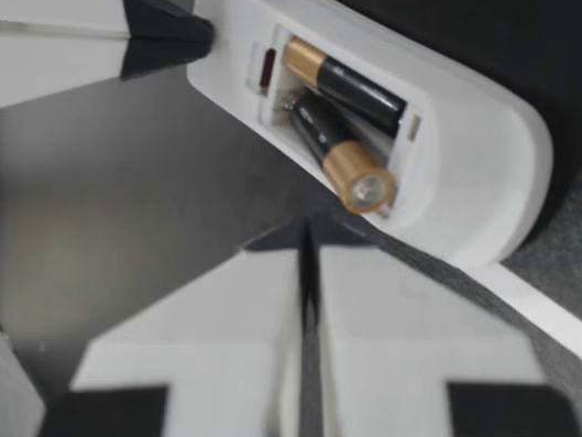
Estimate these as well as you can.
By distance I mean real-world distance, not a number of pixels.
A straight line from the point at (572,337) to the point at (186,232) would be 19 cm long.
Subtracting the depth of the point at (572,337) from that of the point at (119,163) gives 19 cm.
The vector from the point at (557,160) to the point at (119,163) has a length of 24 cm.
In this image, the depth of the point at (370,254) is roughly 9 cm.
